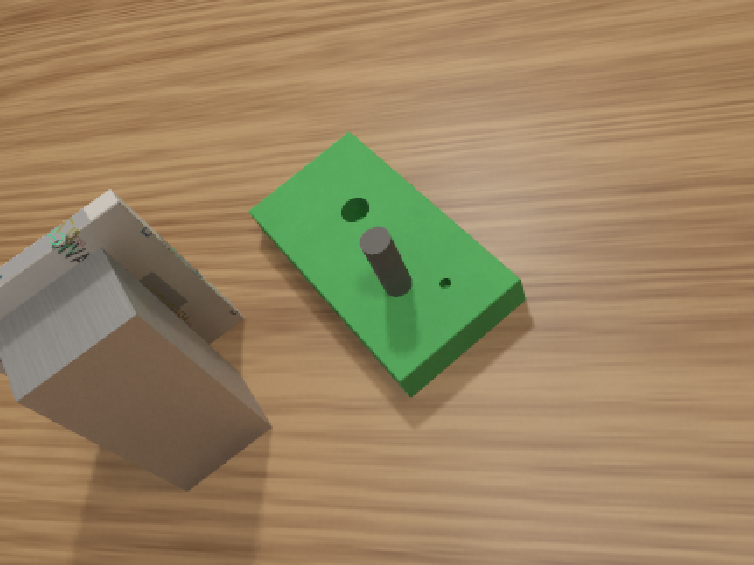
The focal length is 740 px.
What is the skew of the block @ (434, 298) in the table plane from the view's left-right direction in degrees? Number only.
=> 53
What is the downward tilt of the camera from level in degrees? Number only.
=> 55
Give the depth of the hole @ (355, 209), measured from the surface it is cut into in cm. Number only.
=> 2
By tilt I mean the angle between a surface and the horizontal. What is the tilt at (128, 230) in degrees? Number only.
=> 78
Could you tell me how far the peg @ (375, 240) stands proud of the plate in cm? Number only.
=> 4
